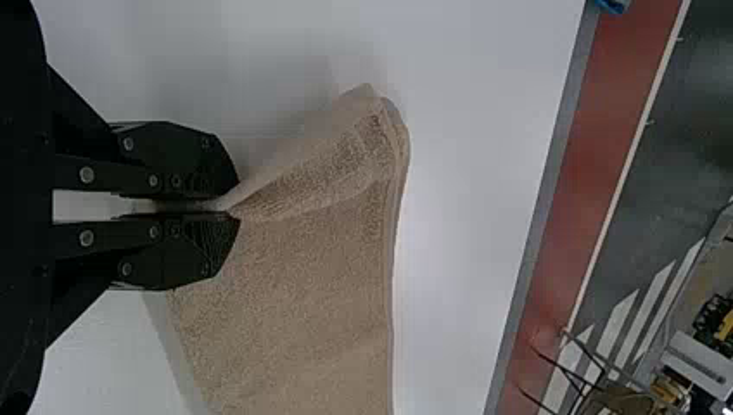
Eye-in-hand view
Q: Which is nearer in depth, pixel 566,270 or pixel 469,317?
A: pixel 469,317
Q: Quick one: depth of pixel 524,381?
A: about 3.27 m
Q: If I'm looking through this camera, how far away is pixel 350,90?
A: about 0.24 m
